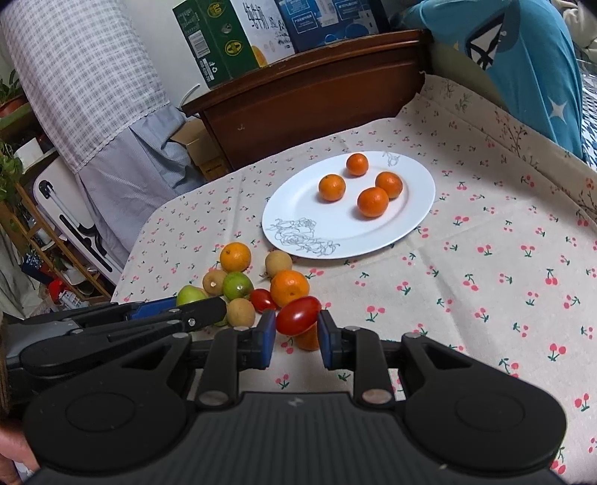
Question: Compare the depth of the point at x=427, y=124 and the point at x=484, y=66. Which is farther?
Answer: The point at x=427, y=124.

Question: Give the 3D distance separating the point at x=428, y=103 and the point at x=191, y=177. Use inches.
Answer: 25 in.

Question: What's the range from the camera to the point at x=421, y=112 (inches)?
Answer: 16 in.

Question: How far would I have to move to get from the point at x=178, y=211 to the point at x=416, y=190 in a straight line (inches)?
Answer: 16 in.

Question: Depth check: which is nearer the camera, the point at x=416, y=190 or the point at x=428, y=103?
Answer: The point at x=416, y=190.

